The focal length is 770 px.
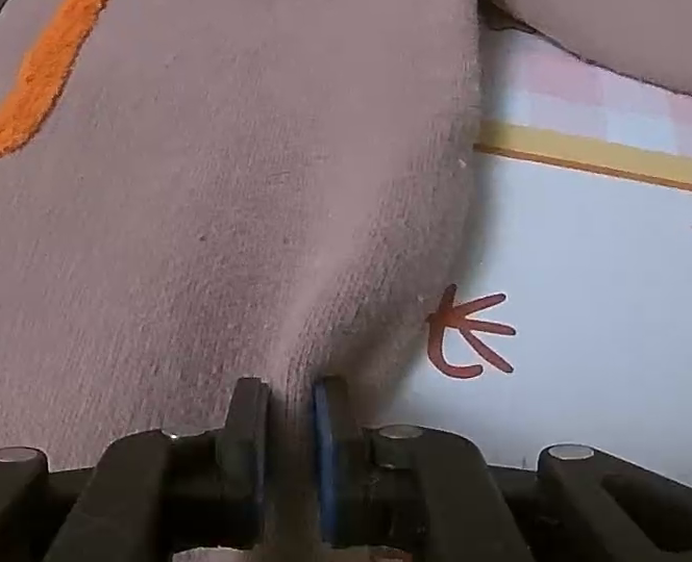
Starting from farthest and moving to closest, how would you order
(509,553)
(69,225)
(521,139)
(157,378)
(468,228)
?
(521,139), (468,228), (69,225), (157,378), (509,553)

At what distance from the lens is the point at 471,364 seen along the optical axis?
7.26 inches

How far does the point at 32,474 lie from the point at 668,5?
0.270 m

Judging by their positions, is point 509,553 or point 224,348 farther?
point 224,348

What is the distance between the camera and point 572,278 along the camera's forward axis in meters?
0.203

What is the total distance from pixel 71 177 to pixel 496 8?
0.157 metres

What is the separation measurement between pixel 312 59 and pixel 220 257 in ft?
0.223

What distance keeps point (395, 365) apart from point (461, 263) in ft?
0.122

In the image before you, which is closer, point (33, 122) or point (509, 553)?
point (509, 553)

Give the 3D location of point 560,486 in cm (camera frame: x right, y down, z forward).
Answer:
(2.4, 2.3, 8.3)

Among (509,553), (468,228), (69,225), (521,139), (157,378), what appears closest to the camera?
(509,553)

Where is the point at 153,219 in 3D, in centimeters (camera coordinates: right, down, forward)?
(-4.4, -1.4, 17.6)

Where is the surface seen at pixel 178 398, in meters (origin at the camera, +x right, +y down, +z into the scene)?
(-0.033, 0.023, 0.151)

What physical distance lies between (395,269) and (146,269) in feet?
0.181

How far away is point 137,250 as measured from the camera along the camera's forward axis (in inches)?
6.71

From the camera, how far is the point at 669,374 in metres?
0.188

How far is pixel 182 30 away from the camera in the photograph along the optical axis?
21.1 centimetres

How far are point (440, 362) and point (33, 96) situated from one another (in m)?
0.127

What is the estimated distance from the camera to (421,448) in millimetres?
97

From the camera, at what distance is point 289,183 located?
0.604ft

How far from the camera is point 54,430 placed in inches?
5.61

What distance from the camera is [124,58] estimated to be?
0.669 ft

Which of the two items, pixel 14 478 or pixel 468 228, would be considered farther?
pixel 468 228
